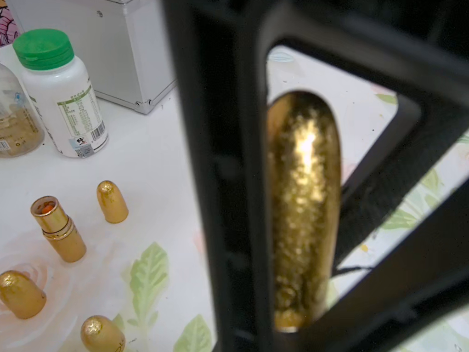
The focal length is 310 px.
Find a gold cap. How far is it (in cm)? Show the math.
Position in the image: (111, 199)
Edge pixels: (103, 181), (120, 222)
Apparent size = √((120 - 103)² + (222 - 181)²) = 44 px
Actual size ≈ 3.9 cm
Depth = focal length × actual size / apparent size = 310 × 3.9 / 44 = 27.5 cm
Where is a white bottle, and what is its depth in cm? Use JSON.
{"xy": [56, 80], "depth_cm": 26.3}
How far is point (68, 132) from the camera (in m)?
0.295
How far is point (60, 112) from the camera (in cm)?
28.0
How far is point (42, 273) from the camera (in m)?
0.242
